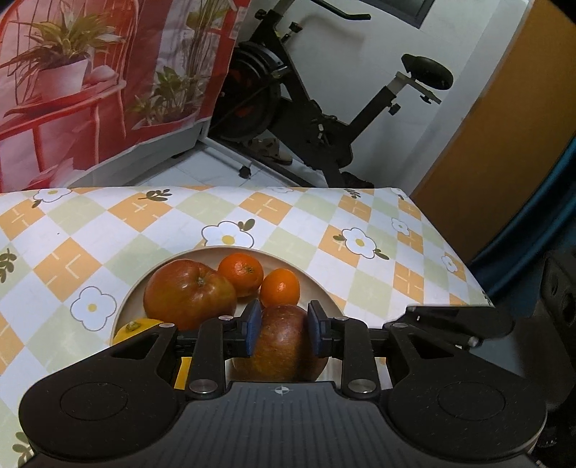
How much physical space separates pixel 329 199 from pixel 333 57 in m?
1.088

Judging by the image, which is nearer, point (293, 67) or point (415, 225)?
point (415, 225)

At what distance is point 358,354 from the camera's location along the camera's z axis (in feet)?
0.250

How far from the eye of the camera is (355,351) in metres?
0.078

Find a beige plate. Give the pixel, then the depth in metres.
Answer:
(124, 306), 0.172 metres

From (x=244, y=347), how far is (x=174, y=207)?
9.29 inches

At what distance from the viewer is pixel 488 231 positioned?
700mm

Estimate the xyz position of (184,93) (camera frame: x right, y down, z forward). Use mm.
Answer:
(-366, -561, 845)

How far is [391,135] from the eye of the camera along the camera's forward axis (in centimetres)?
121.4

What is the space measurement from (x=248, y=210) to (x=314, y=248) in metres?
0.094

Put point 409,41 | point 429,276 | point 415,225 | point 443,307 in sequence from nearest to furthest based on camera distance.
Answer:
point 443,307 < point 429,276 < point 415,225 < point 409,41

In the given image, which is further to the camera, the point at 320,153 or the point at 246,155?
the point at 246,155

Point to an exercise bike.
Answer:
[306,118]

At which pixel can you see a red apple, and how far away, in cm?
[187, 291], 16.7 cm

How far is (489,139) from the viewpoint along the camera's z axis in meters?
0.564

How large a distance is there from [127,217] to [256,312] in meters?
0.211

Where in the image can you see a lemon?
(133, 327)

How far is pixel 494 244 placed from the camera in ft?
2.305

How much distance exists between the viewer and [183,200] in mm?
308

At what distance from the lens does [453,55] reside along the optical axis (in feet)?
2.733

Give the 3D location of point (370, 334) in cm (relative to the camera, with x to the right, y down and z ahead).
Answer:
(3.4, 3.5, 9.7)
